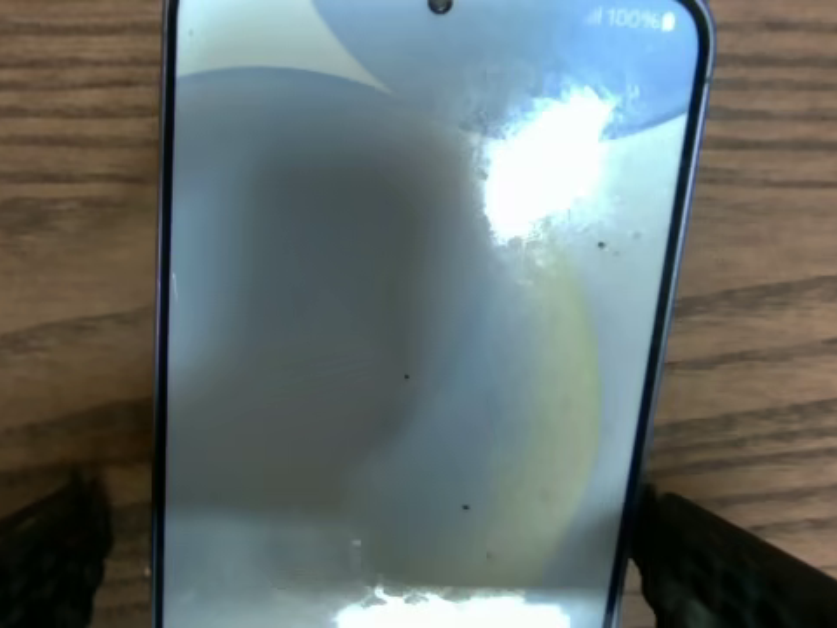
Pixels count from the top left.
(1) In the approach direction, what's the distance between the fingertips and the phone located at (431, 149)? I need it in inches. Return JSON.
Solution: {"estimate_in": 0.5}
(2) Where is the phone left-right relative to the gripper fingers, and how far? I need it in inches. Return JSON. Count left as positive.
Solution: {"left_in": -0.3}
